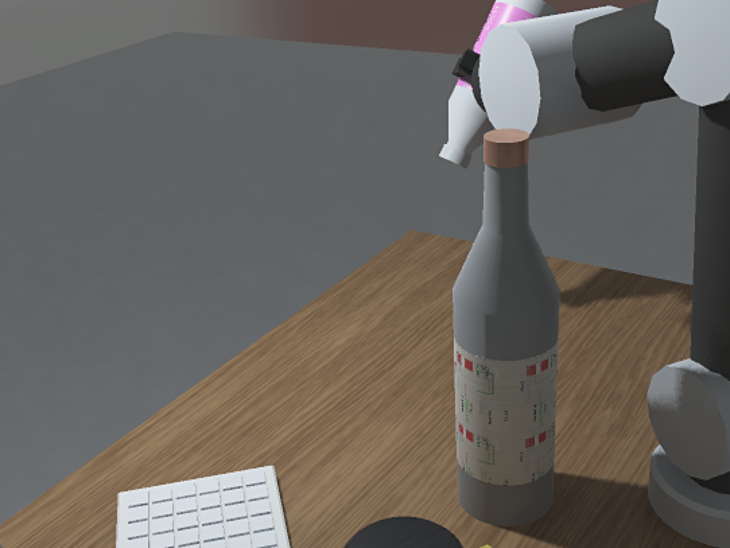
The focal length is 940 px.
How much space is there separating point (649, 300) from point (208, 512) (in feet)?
1.799

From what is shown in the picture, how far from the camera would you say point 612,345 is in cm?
95.2

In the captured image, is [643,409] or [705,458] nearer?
[705,458]

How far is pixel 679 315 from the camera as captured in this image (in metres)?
0.997

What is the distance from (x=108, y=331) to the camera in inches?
106.92

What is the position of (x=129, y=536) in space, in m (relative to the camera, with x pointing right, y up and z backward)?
(-0.180, -0.201, -0.715)

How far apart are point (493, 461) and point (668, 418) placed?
0.132 metres

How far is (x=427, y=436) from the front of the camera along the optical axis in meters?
0.833

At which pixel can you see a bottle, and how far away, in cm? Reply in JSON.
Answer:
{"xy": [505, 350], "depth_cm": 65.4}

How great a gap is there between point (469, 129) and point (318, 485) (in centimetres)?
36.2

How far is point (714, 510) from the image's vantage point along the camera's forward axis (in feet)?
2.217

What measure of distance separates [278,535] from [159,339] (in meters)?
2.010

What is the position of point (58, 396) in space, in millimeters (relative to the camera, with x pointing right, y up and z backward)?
(-794, -317, -2420)

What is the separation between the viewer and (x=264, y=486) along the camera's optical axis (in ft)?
2.489

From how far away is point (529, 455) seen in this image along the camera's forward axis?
2.285 feet

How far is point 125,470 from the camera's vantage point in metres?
0.817
